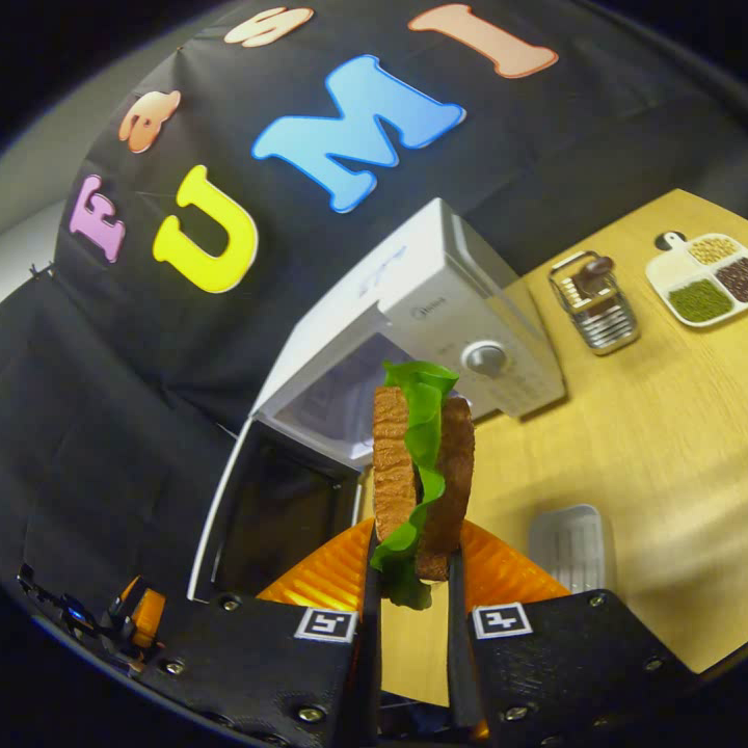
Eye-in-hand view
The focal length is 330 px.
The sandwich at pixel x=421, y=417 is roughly 3.5 centimeters across.
